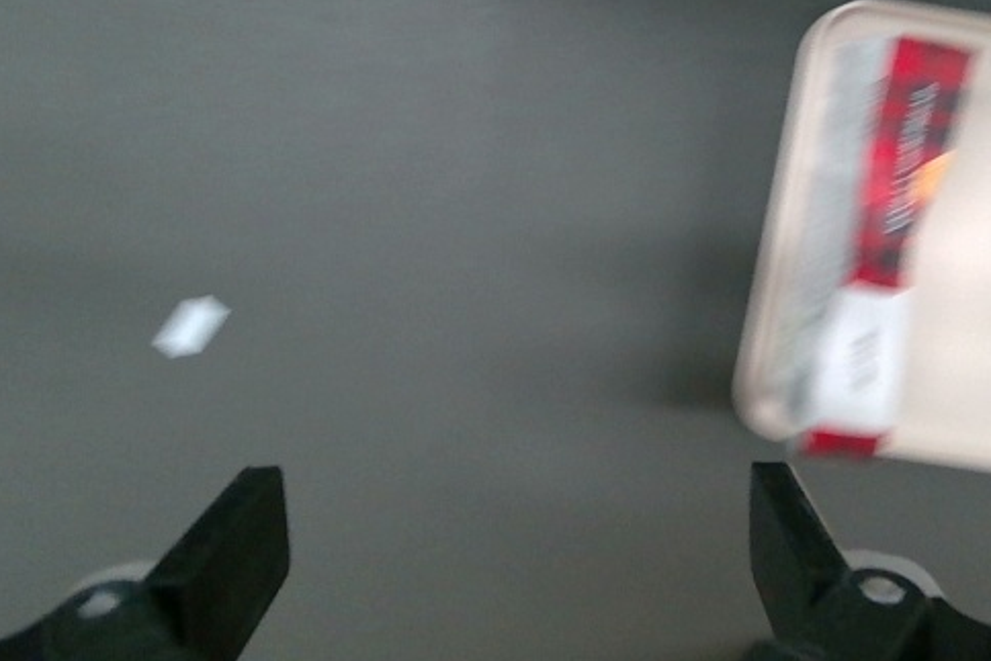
Prompt: whats the distance gripper tips -> the box at (881,236)
A rough figure will do.
Response: 267 millimeters

